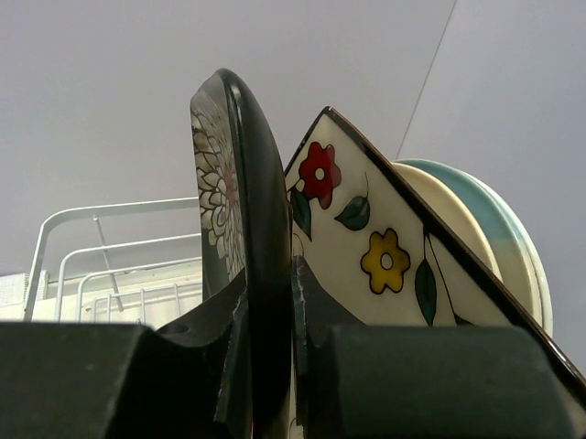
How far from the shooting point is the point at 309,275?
12.0cm

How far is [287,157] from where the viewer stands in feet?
1.299

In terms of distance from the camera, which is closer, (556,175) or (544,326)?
(544,326)

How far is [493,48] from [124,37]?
306mm

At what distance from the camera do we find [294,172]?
0.255 m

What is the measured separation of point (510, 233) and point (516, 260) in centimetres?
1.5

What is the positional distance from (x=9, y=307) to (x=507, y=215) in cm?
42.3

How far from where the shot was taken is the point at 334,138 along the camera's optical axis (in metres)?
0.225

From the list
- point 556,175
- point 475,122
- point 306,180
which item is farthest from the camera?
point 475,122

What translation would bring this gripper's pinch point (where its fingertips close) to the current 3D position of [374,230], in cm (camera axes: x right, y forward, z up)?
(4.9, 4.2, 1.3)

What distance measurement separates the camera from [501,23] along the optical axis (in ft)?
0.989

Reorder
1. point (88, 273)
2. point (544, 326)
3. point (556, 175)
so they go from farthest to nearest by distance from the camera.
point (88, 273) > point (556, 175) > point (544, 326)

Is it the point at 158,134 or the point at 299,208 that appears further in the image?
the point at 158,134

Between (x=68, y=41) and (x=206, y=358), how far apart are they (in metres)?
0.298

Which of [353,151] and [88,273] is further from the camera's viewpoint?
[88,273]

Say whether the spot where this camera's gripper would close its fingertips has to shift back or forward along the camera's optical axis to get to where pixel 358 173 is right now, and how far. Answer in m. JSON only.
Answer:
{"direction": "forward", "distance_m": 0.054}

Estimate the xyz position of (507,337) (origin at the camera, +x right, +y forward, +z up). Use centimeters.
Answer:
(2.0, 3.4, -1.1)

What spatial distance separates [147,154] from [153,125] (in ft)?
0.099

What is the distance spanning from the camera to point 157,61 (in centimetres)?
28.7

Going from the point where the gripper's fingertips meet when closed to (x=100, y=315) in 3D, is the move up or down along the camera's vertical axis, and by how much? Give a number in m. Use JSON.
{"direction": "down", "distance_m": 0.072}

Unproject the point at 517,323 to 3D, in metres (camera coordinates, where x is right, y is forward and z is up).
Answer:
(0.077, 0.122, -0.034)

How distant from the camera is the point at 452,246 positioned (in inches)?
5.71

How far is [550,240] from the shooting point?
0.960ft

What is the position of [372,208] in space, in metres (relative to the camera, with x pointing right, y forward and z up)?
(0.042, 0.193, 0.009)

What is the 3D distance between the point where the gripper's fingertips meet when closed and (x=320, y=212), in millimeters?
93

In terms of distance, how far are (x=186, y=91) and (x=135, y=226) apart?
163 mm

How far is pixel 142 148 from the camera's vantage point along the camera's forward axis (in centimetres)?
33.4
